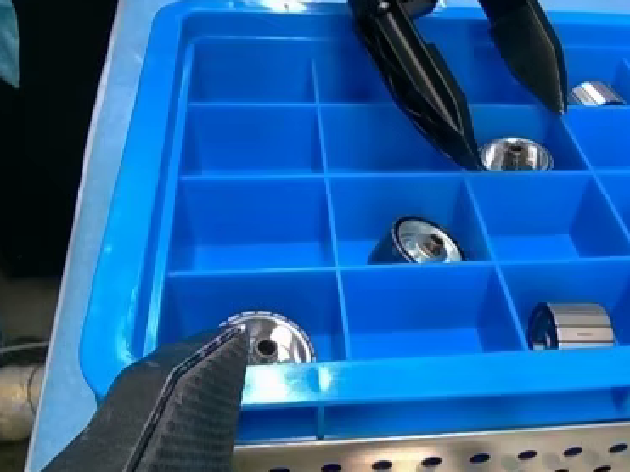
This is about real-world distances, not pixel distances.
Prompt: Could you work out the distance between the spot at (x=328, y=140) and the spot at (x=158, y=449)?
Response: Approximately 24.6 centimetres.

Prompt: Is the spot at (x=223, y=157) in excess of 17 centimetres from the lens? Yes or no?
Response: Yes.

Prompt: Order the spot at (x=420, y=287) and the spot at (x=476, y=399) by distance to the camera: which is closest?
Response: That's the spot at (x=476, y=399).

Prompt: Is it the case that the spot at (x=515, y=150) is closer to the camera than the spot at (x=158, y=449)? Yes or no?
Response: No.

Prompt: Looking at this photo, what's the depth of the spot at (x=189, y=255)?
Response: 26.7 centimetres, roughly.

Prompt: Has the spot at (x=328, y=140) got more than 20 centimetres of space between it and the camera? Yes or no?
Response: Yes.

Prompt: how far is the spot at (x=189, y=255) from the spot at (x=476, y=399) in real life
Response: Around 13.7 centimetres, point to point.

